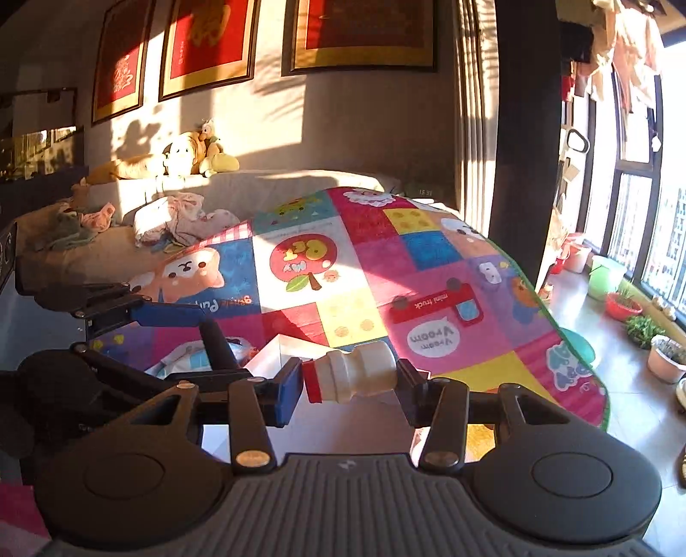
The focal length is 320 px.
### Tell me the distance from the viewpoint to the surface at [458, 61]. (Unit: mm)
805

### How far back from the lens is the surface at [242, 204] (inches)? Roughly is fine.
52

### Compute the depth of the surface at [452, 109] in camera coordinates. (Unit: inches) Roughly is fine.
46

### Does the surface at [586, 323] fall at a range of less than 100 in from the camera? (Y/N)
Y

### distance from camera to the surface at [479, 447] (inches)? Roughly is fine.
12

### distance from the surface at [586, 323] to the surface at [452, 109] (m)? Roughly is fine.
1.65

